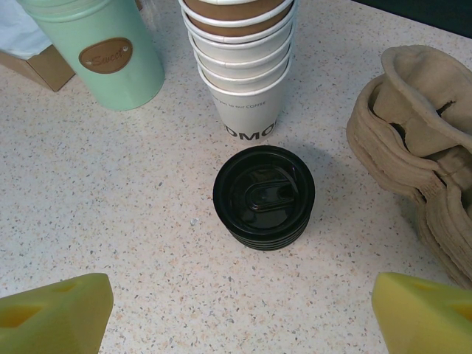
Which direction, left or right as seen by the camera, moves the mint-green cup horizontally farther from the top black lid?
left

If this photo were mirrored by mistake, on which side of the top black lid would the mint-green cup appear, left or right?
right

